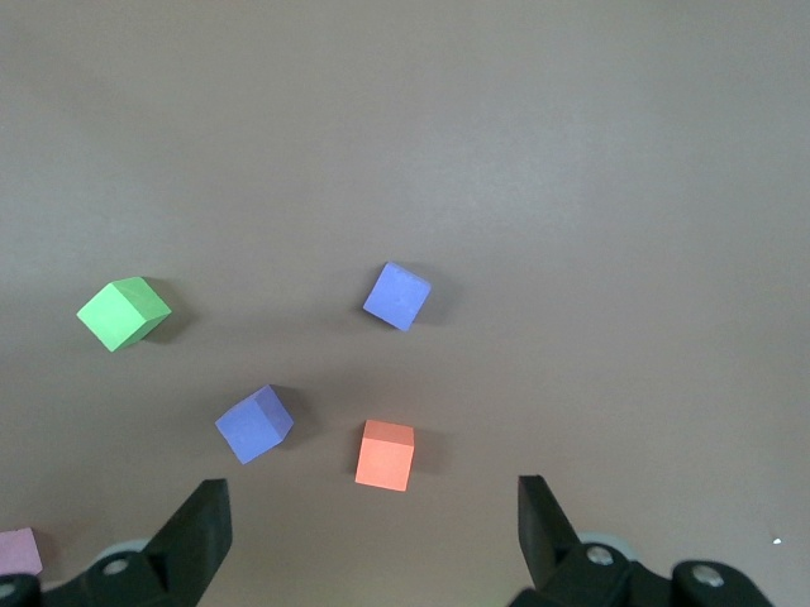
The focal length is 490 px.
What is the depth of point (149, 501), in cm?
66.3
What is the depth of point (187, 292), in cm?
62.0
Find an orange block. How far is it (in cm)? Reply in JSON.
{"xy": [386, 449], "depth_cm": 58.8}
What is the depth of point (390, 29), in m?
0.57
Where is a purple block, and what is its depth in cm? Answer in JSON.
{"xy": [257, 424], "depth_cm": 57.1}
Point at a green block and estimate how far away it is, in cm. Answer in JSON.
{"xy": [124, 310], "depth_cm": 56.0}
